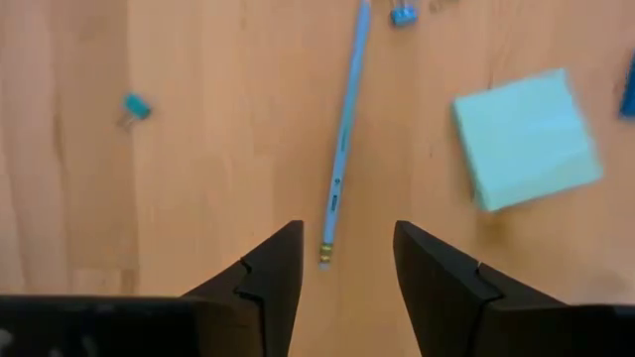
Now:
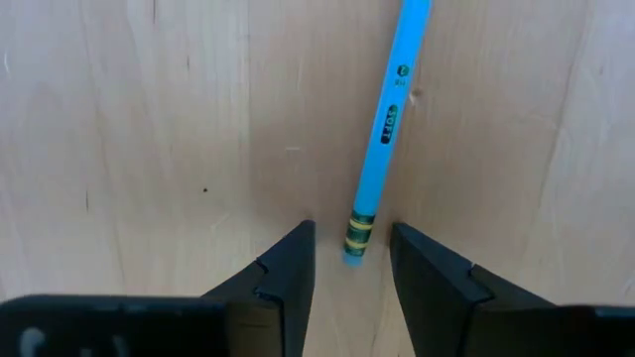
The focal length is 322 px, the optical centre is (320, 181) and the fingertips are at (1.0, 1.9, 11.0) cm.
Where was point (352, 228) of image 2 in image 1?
[322, 249]
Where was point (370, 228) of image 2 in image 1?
[331, 249]
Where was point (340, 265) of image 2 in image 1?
[316, 271]
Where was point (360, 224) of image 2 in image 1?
[326, 247]
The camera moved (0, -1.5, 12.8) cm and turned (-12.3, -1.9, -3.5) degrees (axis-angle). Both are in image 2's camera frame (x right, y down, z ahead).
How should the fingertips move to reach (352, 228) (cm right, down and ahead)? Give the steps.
In image 1: (322, 249)
Lens distortion: small
Without the rotation = (322, 249) rotated by (12.3, 1.9, 3.5) degrees = (331, 179)
Shift in y = 179 − 228 = -49 px
Pixels from centre = 179 − 181 = -2 px
Depth = (focal length × move down − pixels from centre × move ahead) / shift = (322 × (-1.5) − (-2) × 12.8) / (-49) = (-483 − (-25.6)) / (-49) = -457.4 / (-49) = 9.3 cm
Right of the camera = (x − centre x) × depth / focal length = (352 − 320) × 9.3 / 322 = 0.9 cm
Down from the camera = (y − centre y) × depth / focal length = (228 − 181) × 9.3 / 322 = 1.4 cm
Offset = (right, down, depth) − fingertips = (0.9, 1.4, 9.3) − (1.0, 1.9, 11.0) = (-0.1, -0.5, -1.7) cm
Between the fingers? maybe
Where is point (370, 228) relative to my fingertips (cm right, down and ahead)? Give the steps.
In image 1: (331, 249)
Lens distortion: small
Without the rotation = (331, 249) rotated by (12.3, 1.9, 3.5) degrees = (339, 180)
Shift in y = 180 − 228 = -48 px
Pixels from centre = 180 − 181 = -1 px
Depth = (focal length × move down − pixels from centre × move ahead) / shift = (322 × (-1.5) − (-1) × 12.8) / (-48) = (-483 − (-12.8)) / (-48) = -470.2 / (-48) = 9.8 cm
Right of the camera = (x − centre x) × depth / focal length = (370 − 320) × 9.8 / 322 = 1.5 cm
Down from the camera = (y − centre y) × depth / focal length = (228 − 181) × 9.8 / 322 = 1.4 cm
Offset = (right, down, depth) − fingertips = (1.5, 1.4, 9.8) − (1.0, 1.9, 11.0) = (0.5, -0.5, -1.2) cm
Between the fingers? yes
